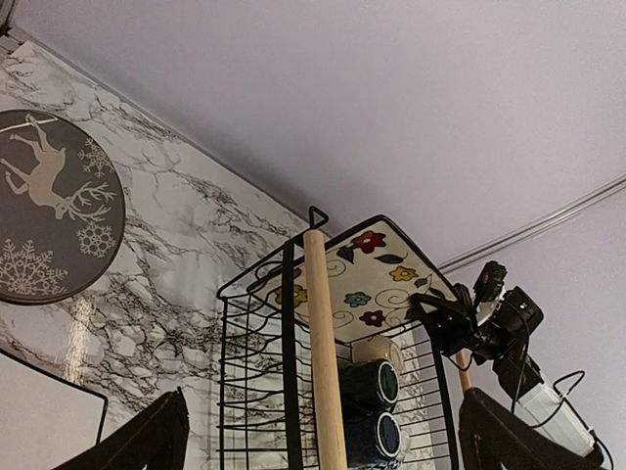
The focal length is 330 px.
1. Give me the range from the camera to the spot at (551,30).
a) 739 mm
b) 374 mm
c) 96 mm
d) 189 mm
b
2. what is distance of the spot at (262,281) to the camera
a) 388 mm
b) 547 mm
a
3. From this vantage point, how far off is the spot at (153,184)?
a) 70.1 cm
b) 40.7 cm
b
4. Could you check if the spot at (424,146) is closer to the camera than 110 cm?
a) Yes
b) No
a
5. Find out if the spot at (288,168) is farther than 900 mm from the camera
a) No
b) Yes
a
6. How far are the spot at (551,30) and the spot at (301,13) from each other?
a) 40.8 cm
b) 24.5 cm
a
